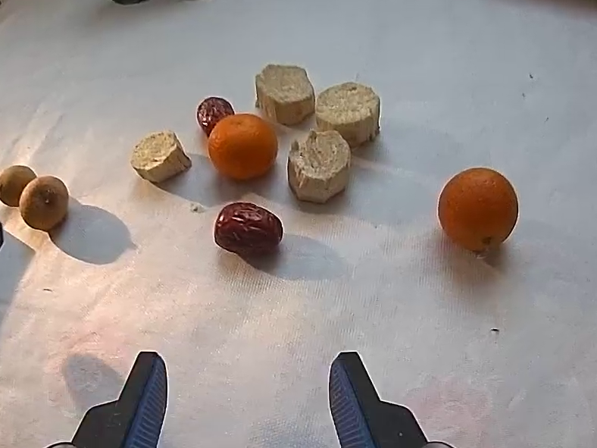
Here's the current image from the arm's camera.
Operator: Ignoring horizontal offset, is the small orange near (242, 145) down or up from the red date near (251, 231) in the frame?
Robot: up
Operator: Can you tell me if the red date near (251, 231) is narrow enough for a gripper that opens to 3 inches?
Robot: yes
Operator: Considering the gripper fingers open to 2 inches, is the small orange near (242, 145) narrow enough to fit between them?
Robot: yes
